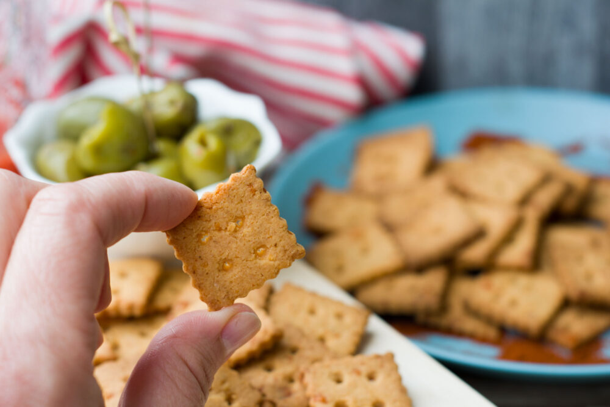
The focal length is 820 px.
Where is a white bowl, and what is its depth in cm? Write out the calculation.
Position in the image: (125, 90)
Opposite edges: (6, 143), (274, 126)
Size in the image = √((274 − 6)² + (143 − 126)²) = 269 px
Actual size ≈ 12.1 cm
Depth = focal length × actual size ÷ size in the image = 820 × 12.1 ÷ 269 = 36.9 cm
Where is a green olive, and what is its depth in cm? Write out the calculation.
Position in the image: (112, 141)
Opposite edges: (82, 168), (139, 118)
Size in the image = √((139 − 82)² + (168 − 118)²) = 76 px
Actual size ≈ 3.2 cm
Depth = focal length × actual size ÷ size in the image = 820 × 3.2 ÷ 76 = 34.5 cm
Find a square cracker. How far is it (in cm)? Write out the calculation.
Position in the image: (234, 240)
Opposite edges: (202, 300), (262, 182)
Size in the image = √((262 − 202)² + (300 − 182)²) = 132 px
Actual size ≈ 4.1 cm
Depth = focal length × actual size ÷ size in the image = 820 × 4.1 ÷ 132 = 25.5 cm
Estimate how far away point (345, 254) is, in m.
0.394
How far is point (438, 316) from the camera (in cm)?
36.9
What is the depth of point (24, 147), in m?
0.351
